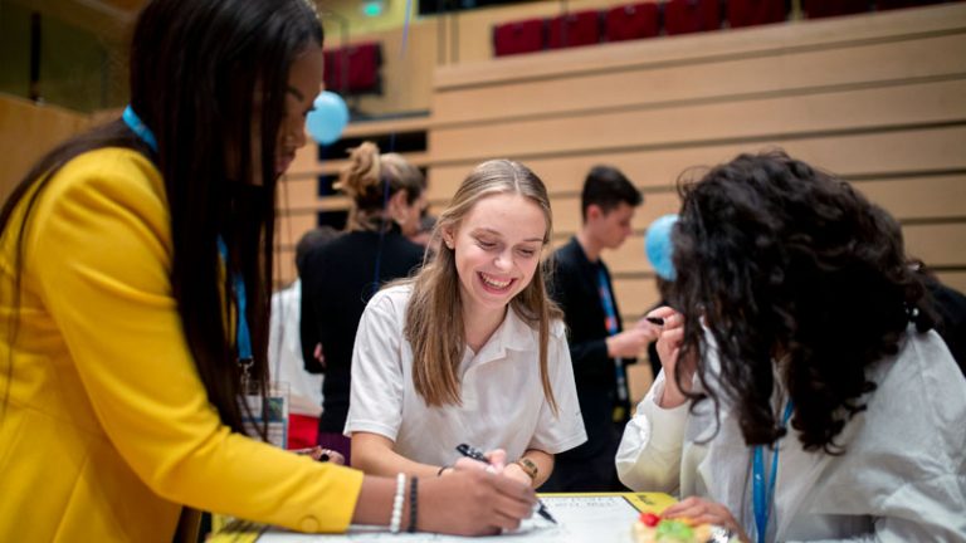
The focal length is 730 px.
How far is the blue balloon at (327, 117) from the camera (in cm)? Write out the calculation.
Edges: (327, 90), (327, 145)
Real size: about 24.7 cm
Apparent size = 145 - 90 = 55 px
Depth = focal length * real size / apparent size = 730 * 24.7 / 55 = 327.8 cm
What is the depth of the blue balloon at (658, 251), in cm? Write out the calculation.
Edges: (669, 214), (666, 281)
Real size: about 26.8 cm
Apparent size = sqrt((669 - 666)^2 + (281 - 214)^2) = 67 px
Depth = focal length * real size / apparent size = 730 * 26.8 / 67 = 292.0 cm
